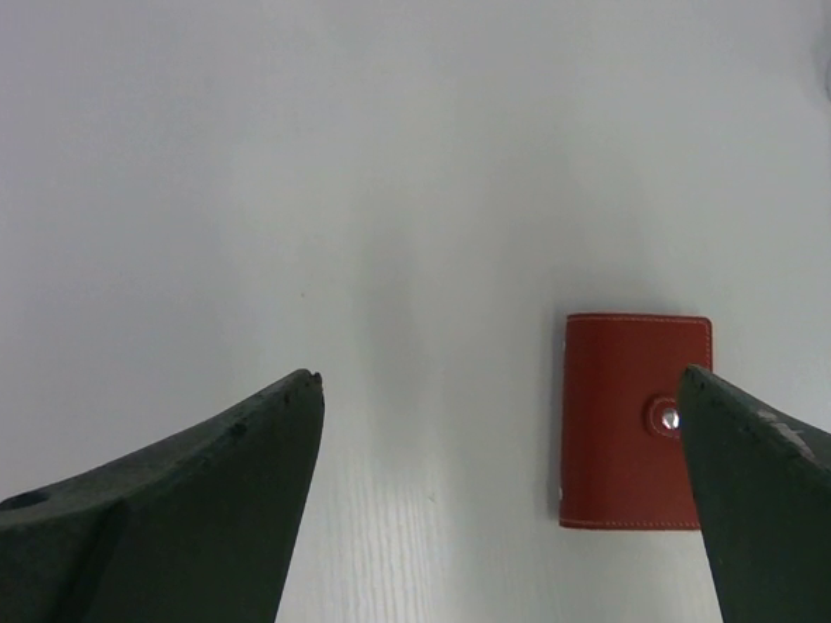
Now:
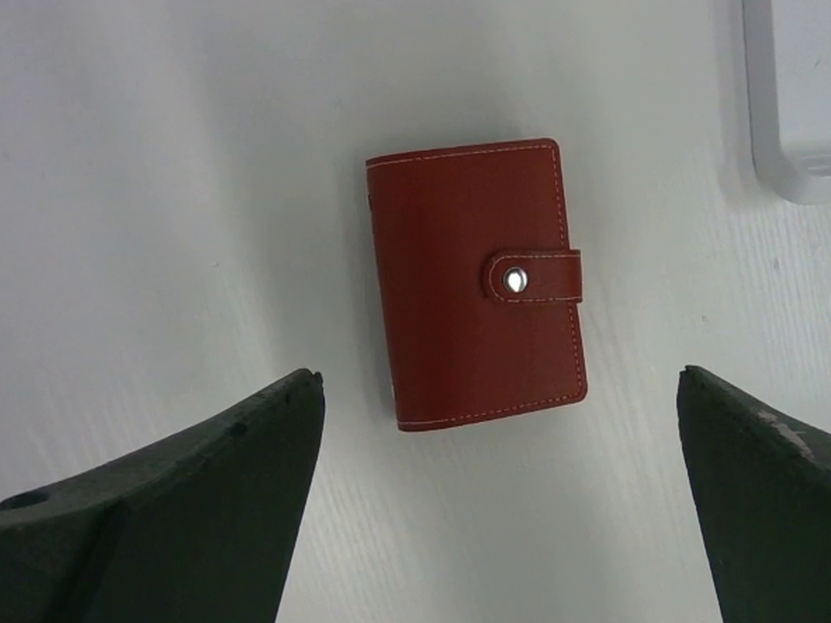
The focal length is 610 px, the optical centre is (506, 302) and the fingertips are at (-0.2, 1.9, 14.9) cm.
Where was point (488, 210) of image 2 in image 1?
[654, 363]
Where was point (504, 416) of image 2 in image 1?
[645, 530]
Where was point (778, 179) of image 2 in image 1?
out of view
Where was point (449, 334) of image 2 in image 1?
[612, 452]
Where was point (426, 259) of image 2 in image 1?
[603, 392]
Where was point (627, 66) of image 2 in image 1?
[768, 274]
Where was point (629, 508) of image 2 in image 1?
out of view
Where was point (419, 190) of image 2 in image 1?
[602, 341]
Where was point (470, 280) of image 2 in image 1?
[633, 412]
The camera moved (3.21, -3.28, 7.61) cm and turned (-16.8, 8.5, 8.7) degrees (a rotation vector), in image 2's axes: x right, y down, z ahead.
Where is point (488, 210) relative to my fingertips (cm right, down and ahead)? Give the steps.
Match in image 1: (654, 363)
Lens distortion: small
With the camera's turn undone = (654, 363) rotated by (16.8, -8.5, -8.7) degrees = (556, 167)
Disparity in x = 556 - 488 = 68 px
Pixels from centre = 556 - 506 = 50 px
Depth = (focal length * move right - pixels from centre * move ahead) / disparity = (610 * 3.21 - 50 * 7.61) / 68 = (1958.1 - 380.5) / 68 = 1577.6 / 68 = 23.2 cm
Right of the camera = (x - centre x) * depth / focal length = (488 - 506) * 23.2 / 610 = -0.7 cm
Down from the camera = (y - centre y) * depth / focal length = (210 - 302) * 23.2 / 610 = -3.5 cm
Offset = (right, down, depth) - fingertips = (-0.7, -3.5, 23.2) - (-0.2, 1.9, 14.9) = (-0.5, -5.4, 8.3) cm
Between the fingers? no
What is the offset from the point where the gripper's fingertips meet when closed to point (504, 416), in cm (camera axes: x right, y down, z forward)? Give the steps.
Match in image 1: (645, 530)
Lens distortion: small
With the camera's turn undone = (645, 530) rotated by (16.8, -8.5, -8.7) degrees = (564, 324)
Disparity in y = 324 - 416 = -92 px
Pixels from centre = 324 - 302 = 22 px
Depth = (focal length * move down - pixels from centre * move ahead) / disparity = (610 * (-3.28) - 22 * 7.61) / (-92) = (-2000.8 - 167.42) / (-92) = -2168.22 / (-92) = 23.6 cm
Right of the camera = (x - centre x) * depth / focal length = (504 - 506) * 23.6 / 610 = -0.1 cm
Down from the camera = (y - centre y) * depth / focal length = (416 - 302) * 23.6 / 610 = 4.4 cm
Offset = (right, down, depth) - fingertips = (-0.1, 4.4, 23.6) - (-0.2, 1.9, 14.9) = (0.1, 2.5, 8.7) cm
Between the fingers? no
